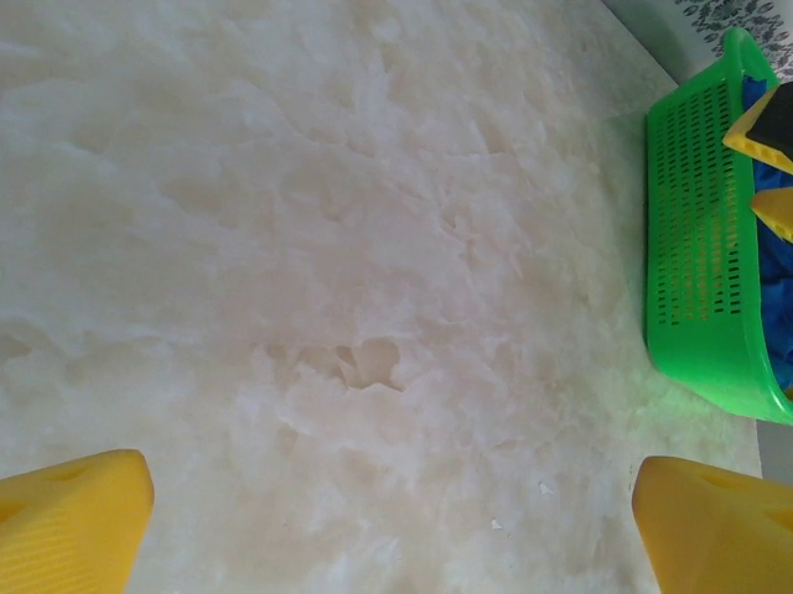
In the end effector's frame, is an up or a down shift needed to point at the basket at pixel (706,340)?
Move down.
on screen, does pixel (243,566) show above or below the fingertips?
Pixel (243,566) appears below the fingertips in the 2D image.
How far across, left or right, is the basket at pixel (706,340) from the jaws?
About 0.250 m to the right.
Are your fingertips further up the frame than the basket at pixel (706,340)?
No.
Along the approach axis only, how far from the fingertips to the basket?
Still 0.263 m.
